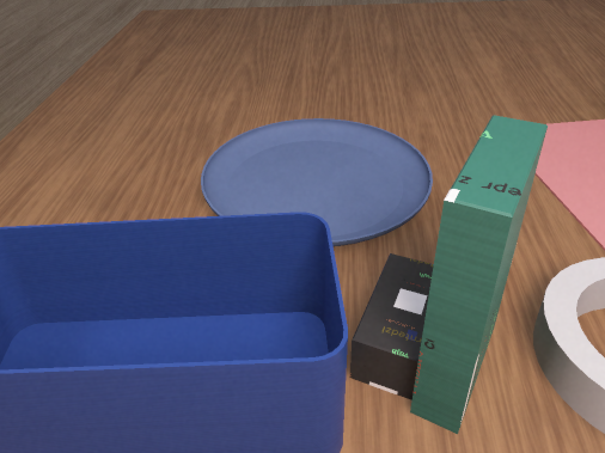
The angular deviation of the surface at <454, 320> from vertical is 0°.
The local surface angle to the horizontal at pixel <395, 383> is 90°.
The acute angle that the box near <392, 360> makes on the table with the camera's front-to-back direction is 23°.
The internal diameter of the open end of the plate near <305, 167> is 7 inches.
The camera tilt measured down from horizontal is 38°.
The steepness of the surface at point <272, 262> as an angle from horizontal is 90°.
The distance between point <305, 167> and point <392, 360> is 8 inches.
